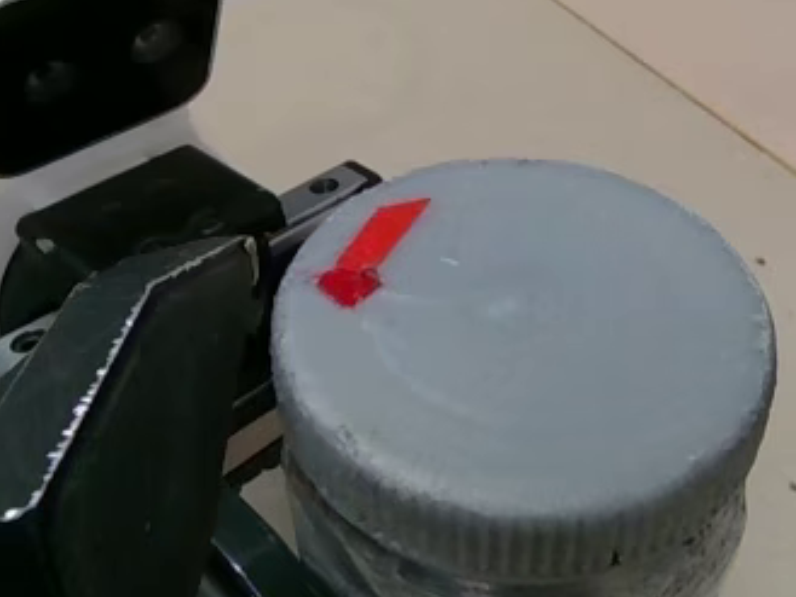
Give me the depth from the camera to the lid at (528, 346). About 3.6 inches.
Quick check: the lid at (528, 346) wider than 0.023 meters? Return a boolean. True
